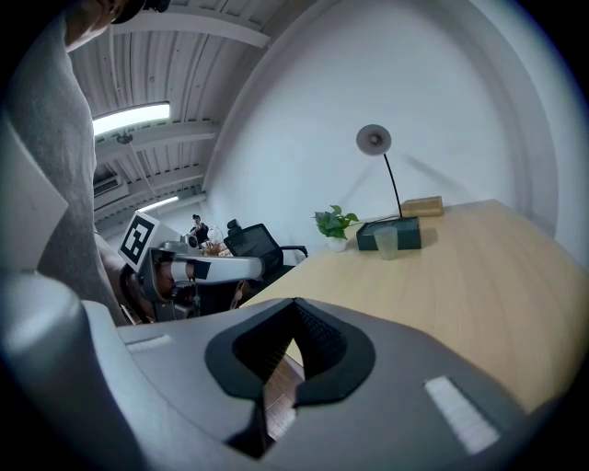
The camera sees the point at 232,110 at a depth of 141cm.
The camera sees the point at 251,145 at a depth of 155cm.
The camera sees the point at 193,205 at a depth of 395cm.
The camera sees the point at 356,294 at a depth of 34cm.
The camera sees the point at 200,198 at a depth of 387cm.
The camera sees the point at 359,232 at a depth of 56cm.
